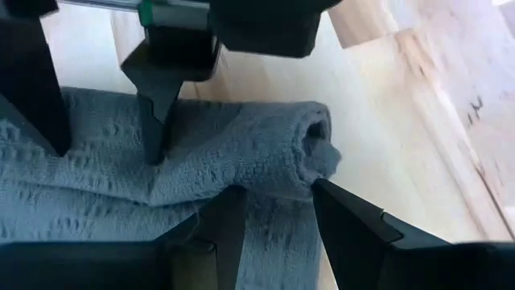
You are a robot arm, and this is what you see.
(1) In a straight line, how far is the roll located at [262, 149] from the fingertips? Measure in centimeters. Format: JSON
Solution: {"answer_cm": 2.1}
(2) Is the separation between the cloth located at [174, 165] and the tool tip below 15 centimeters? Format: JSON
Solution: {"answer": true}
